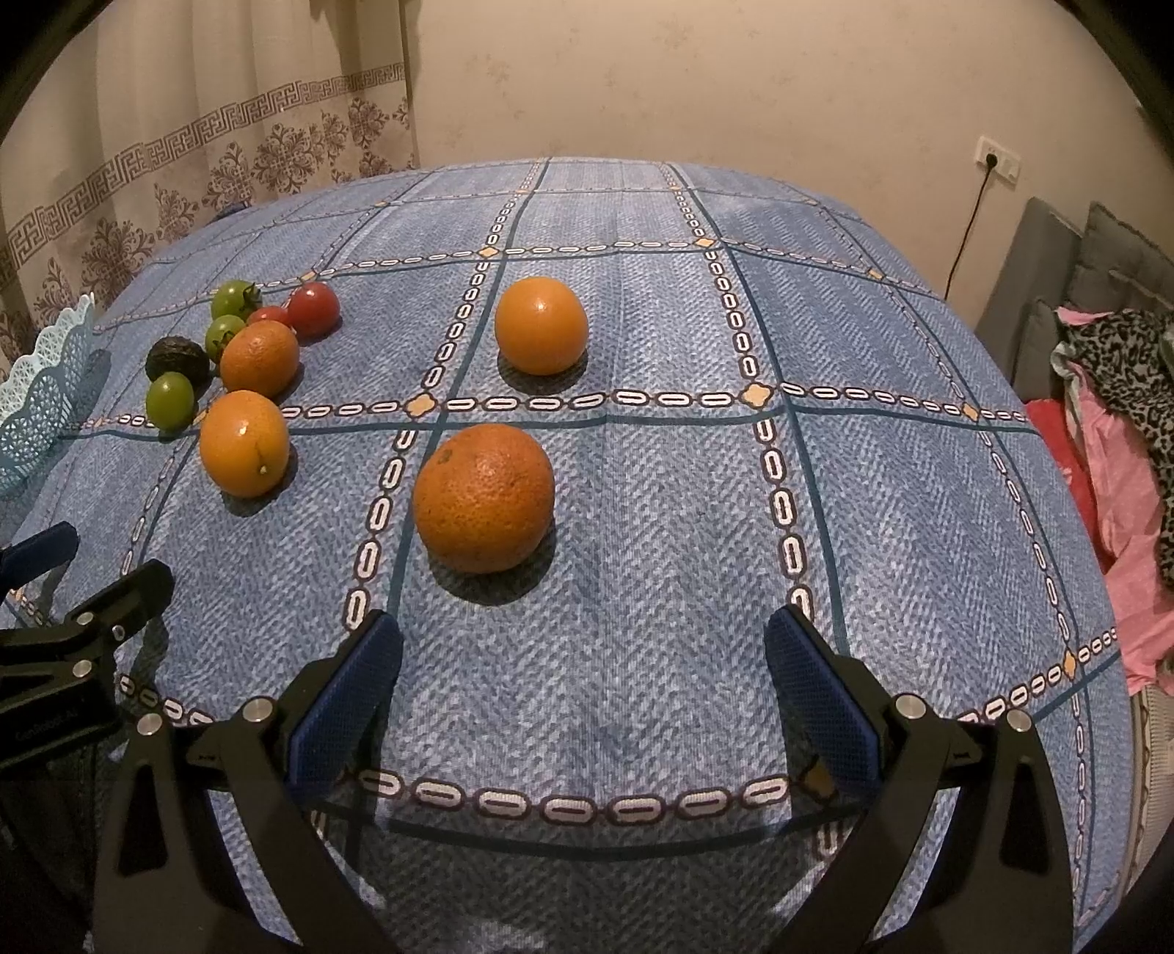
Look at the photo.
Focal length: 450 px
Checking: how far is the big orange at pixel [242, 432] from the large round orange at pixel [483, 498] in mm?
about 97 millimetres
how wide would u say the large round orange at pixel [483, 498] is
Use mm.
about 36 millimetres
